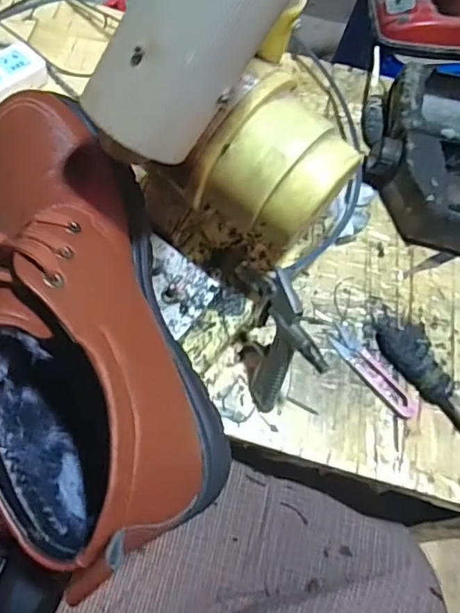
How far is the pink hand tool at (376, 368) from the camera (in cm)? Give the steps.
Opposite edges: (334, 332), (415, 416)
Real size across the view ≈ 11.0 cm
Size in the image = sqrt((415 - 334)^2 + (416 - 332)^2) = 117 px
Focal length ≈ 540 px
Depth = focal length * real size / size in the image = 540 * 11.0 / 117 = 50.8 cm
